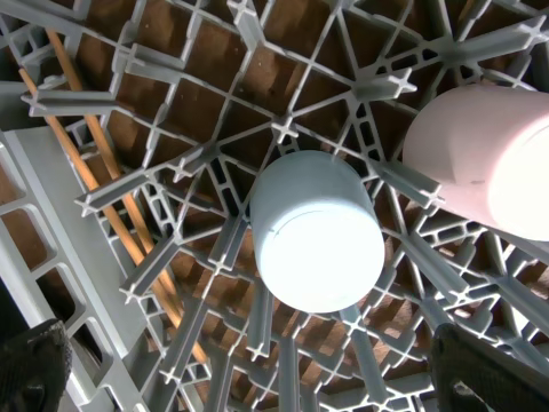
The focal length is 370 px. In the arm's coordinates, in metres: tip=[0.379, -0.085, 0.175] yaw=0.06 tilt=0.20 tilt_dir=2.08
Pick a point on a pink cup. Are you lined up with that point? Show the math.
Pink cup: at (512, 144)
Where the gripper would land: (259, 241)
Offset right in the picture ≈ 0.101 m
Offset up in the picture ≈ 0.045 m
Picture right, in the arm's axes = (cos(yaw), sin(yaw)) = (cos(0.06), sin(0.06)) = (0.998, 0.060)
Picture up, in the arm's axes = (-sin(yaw), cos(yaw)) = (-0.060, 0.998)
Move = offset right × picture right + offset up × picture up = 0.101 × (0.998, 0.060) + 0.045 × (-0.060, 0.998) = (0.098, 0.051) m
Target = tip + move = (0.379, -0.085) + (0.098, 0.051) = (0.477, -0.034) m
Length of the move = √(0.098² + 0.051²) = 0.110 m
Lined up (within 0.02 m)? 0.110 ≥ 0.02, so no
